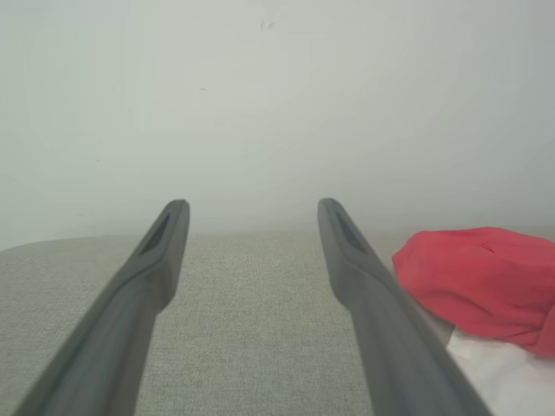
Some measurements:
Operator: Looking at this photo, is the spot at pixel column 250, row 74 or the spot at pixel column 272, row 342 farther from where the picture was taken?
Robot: spot at pixel column 250, row 74
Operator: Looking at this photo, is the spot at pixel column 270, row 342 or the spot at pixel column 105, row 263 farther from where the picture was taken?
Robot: spot at pixel column 105, row 263
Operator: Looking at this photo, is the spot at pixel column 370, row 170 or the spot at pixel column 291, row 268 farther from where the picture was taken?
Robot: spot at pixel column 370, row 170
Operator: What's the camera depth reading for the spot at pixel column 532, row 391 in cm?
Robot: 22.4
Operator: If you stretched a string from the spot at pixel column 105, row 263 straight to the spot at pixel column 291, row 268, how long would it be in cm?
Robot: 21.7
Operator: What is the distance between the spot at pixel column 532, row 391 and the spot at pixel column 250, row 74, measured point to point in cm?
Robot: 49.5
